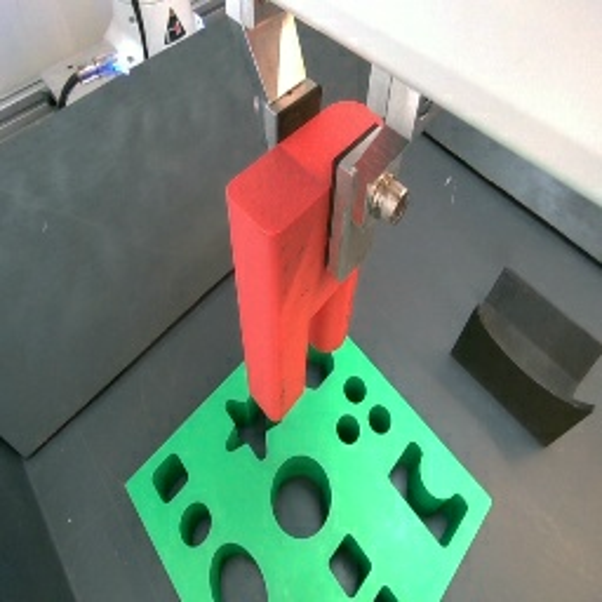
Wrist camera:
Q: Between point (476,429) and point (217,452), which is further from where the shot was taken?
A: Point (476,429)
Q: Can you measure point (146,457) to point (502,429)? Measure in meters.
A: 0.387 m
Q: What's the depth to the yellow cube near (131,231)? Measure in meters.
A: No yellow cube visible
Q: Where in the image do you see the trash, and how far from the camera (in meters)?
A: Not in frame
